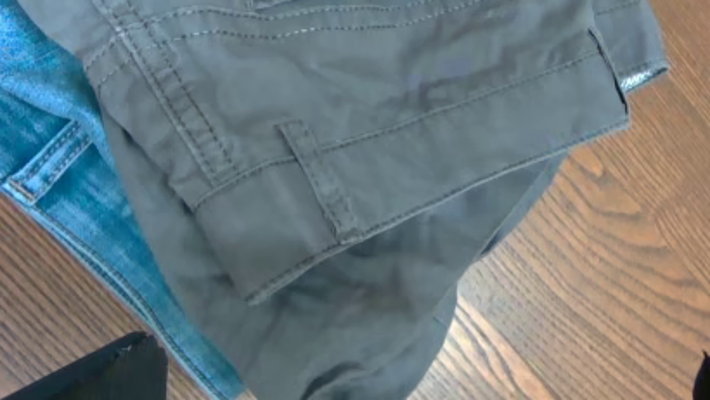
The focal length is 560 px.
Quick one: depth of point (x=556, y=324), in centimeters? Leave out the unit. 31.2
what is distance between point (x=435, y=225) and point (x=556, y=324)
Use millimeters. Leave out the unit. 136
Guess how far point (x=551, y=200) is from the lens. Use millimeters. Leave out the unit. 319
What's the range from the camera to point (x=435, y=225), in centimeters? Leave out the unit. 22.3
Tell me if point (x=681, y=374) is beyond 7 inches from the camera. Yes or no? Yes
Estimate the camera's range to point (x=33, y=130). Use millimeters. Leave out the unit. 229
